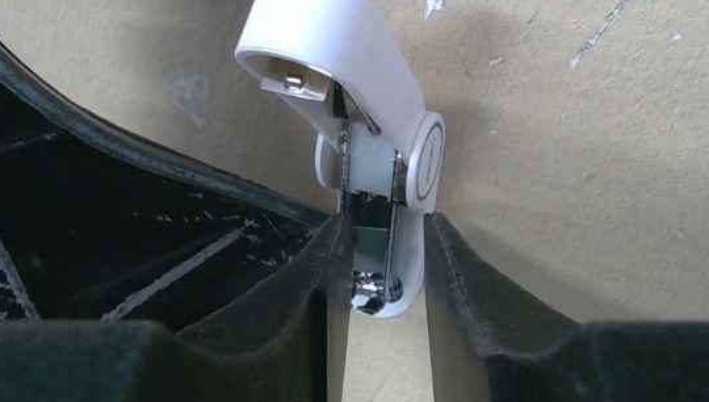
Tell which is farther away: point (582, 88) or point (158, 51). Answer in a sentence.

Of the two, point (582, 88) and point (158, 51), the farther is point (158, 51).

Seen from the camera, which is farther off, point (116, 71) or point (523, 67)? Answer in a sentence.

Between point (523, 67) and point (116, 71), the one that lies farther from the camera is point (116, 71).

Check which of point (292, 62) and point (523, 121) is farther from the camera. Answer in a sentence.

Seen from the camera, of point (292, 62) and point (523, 121) the further one is point (523, 121).

In this picture, how far from the camera is point (456, 120)? No need to be exact. Answer in a sentence.

The distance between the lens and point (456, 120) is 6 inches.

How far is point (158, 51) located from point (292, 62)? No need to be exact. Answer in a sentence.

The actual distance between point (158, 51) and point (292, 62) is close to 4 inches.

